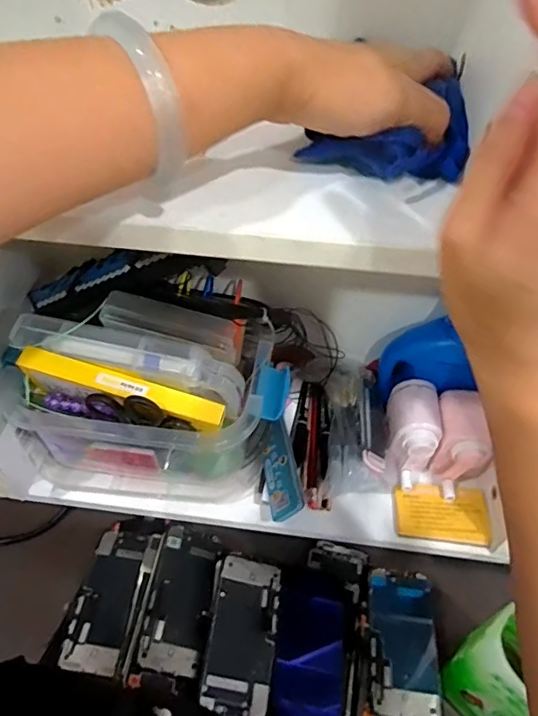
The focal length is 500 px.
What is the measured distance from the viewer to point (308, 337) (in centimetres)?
54.6

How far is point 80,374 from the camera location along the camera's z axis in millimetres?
412

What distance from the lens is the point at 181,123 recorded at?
0.682 feet

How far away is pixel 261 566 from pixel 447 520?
0.21m

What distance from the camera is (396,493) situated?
0.52 meters

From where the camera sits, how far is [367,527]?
0.51 metres

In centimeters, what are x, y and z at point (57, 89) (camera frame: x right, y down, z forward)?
(-7.7, -9.7, 18.1)

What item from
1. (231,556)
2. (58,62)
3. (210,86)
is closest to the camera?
(58,62)

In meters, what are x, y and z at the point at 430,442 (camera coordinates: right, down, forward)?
(0.155, 0.081, 0.479)

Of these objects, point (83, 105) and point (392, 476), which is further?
point (392, 476)

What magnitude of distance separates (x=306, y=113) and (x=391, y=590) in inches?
20.46

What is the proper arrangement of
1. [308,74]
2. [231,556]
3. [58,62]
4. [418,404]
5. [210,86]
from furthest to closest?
[231,556]
[418,404]
[308,74]
[210,86]
[58,62]

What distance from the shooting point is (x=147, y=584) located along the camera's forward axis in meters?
0.54

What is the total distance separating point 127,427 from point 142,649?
22.8cm

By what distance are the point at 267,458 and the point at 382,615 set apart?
0.23 metres

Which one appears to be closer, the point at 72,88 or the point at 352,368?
the point at 72,88

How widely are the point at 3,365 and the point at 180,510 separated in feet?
0.74

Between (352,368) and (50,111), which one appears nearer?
(50,111)

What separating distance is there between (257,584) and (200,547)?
77mm

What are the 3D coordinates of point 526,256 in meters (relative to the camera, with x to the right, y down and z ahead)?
(0.085, -0.034, 0.165)

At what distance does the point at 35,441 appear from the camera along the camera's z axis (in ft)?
1.62

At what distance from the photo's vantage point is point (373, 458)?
513mm

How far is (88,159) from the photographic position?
0.20 metres
